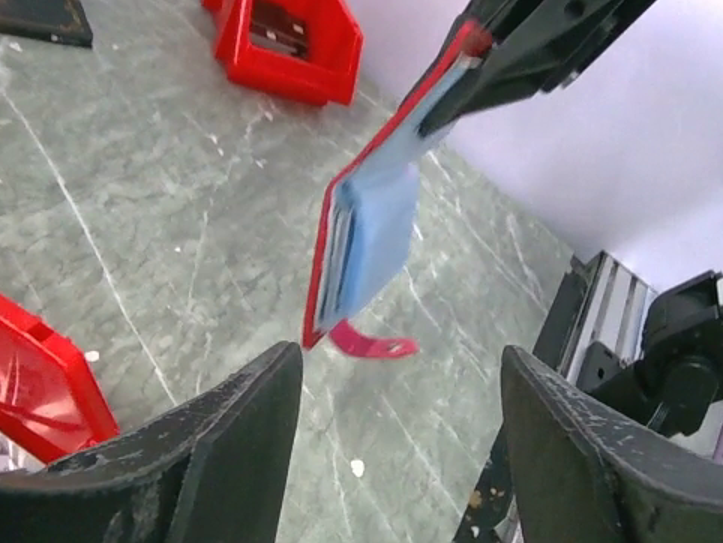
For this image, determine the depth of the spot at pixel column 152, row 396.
Roughly 0.319 m
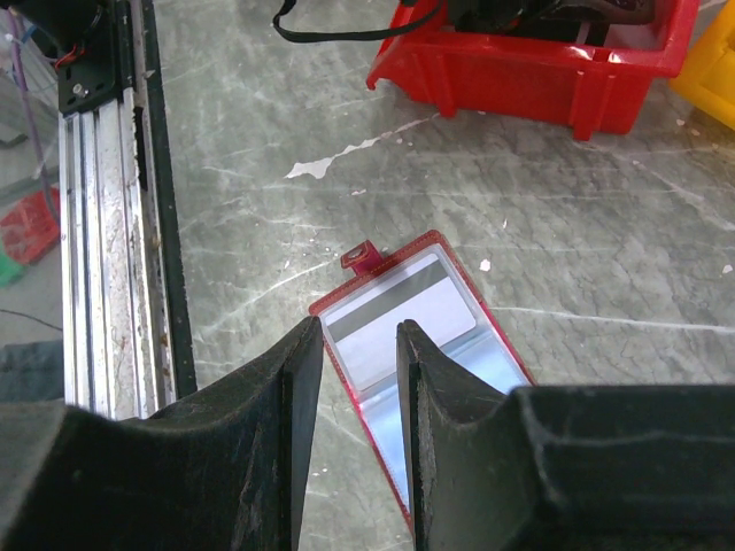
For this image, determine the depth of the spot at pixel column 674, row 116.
Roughly 0.274 m
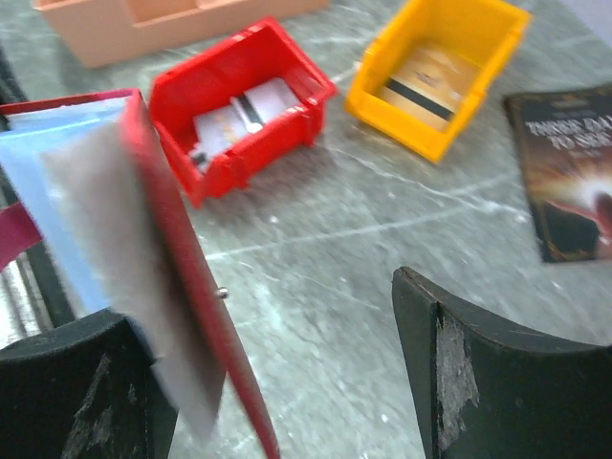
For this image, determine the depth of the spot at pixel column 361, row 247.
Roughly 0.397 m
